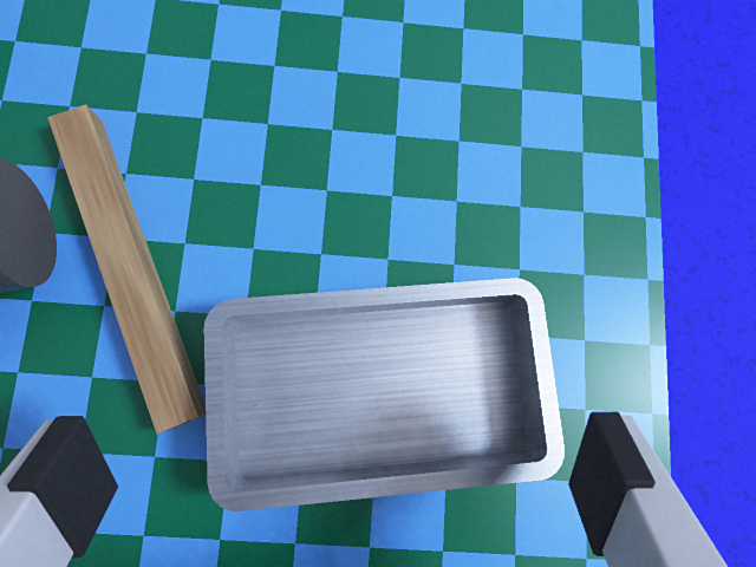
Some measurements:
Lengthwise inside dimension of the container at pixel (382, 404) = 7.5 cm
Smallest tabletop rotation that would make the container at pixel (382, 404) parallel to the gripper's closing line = 4°
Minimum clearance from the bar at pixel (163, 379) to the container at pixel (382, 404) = 0.4 cm
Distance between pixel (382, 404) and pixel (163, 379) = 5.6 cm
